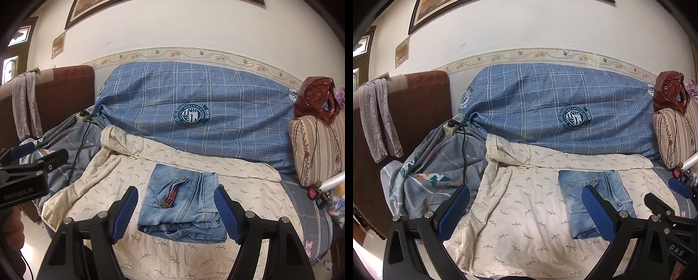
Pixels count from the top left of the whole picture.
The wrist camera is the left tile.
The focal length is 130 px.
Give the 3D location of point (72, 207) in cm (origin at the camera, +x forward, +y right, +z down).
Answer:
(30.0, -32.9, 17.9)

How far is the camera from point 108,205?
0.334 meters

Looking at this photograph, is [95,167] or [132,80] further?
[132,80]

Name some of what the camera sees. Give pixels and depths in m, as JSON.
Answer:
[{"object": "cream sheet", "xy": [121, 177], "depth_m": 0.456}, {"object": "bed", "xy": [194, 254], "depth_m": 0.238}, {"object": "folded jeans", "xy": [182, 207], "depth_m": 0.286}]

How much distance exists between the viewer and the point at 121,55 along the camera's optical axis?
30.45 inches

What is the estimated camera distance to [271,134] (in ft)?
1.725

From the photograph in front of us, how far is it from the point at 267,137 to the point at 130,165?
65.0 cm

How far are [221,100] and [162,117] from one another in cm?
29.2

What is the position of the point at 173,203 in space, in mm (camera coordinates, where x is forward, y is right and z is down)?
(305, -4, 127)

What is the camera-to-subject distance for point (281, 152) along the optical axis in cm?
51.2

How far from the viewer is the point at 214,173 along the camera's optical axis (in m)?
0.393

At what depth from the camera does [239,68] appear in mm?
691

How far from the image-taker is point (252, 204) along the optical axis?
1.130 ft

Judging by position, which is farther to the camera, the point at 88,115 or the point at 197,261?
the point at 88,115

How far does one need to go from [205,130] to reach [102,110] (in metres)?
0.559

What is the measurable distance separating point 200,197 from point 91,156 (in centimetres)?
44.7

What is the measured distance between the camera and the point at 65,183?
331 millimetres

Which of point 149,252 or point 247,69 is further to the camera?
point 247,69
